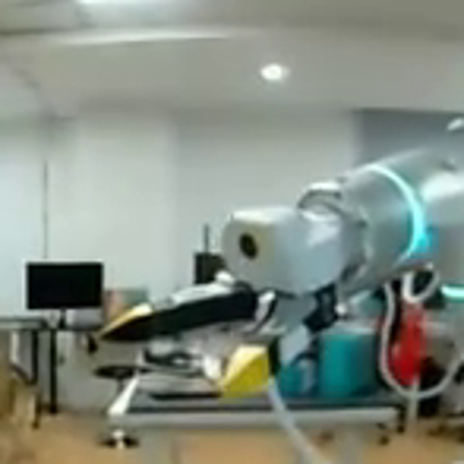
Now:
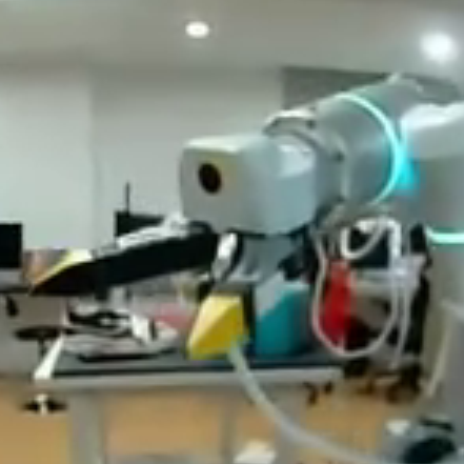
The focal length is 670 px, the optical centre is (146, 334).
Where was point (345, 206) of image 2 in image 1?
[369, 267]
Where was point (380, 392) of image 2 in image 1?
[451, 433]
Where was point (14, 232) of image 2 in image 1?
[95, 271]
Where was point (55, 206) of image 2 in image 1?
[137, 246]
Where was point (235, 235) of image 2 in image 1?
[271, 292]
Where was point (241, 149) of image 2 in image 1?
[273, 222]
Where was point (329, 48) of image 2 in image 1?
[400, 90]
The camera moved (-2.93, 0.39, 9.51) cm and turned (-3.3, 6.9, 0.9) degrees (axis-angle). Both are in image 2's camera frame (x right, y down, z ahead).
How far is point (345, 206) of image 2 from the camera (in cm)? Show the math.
In image 1: (369, 267)
Lens distortion: too large to triangulate
Estimated depth ≈ 50.1 cm
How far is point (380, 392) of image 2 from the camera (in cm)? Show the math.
In image 1: (451, 433)
Lens distortion: too large to triangulate
Estimated depth ≈ 435.3 cm
